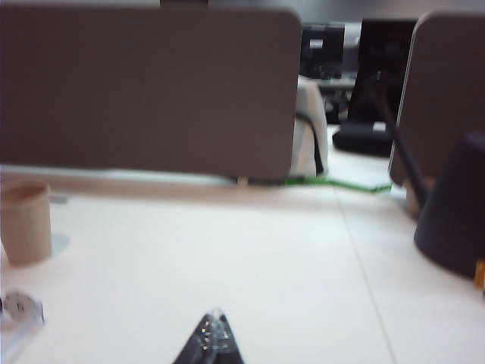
[INFO] fingertip approach offset of the cup at (x=35, y=221) (mm): 286
[INFO] the cup at (x=35, y=221) sideways distance from gripper (mm): left 269
